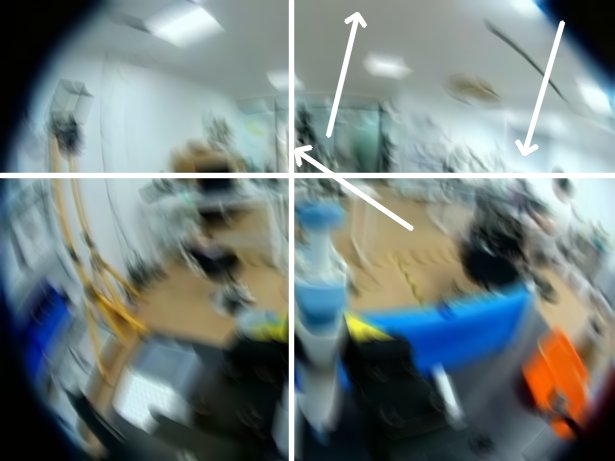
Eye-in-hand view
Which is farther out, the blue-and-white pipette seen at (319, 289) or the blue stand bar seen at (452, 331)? the blue stand bar
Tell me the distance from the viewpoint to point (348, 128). approximately 485.9 cm
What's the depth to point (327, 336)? approximately 8.4 cm
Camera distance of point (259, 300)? approximately 157.0 cm
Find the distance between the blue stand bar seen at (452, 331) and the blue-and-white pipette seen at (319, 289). approximately 12.8 cm
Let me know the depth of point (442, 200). approximately 406.4 cm
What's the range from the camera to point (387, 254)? approximately 213.3 cm
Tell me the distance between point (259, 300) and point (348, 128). approximately 497.8 cm
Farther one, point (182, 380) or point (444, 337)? point (182, 380)
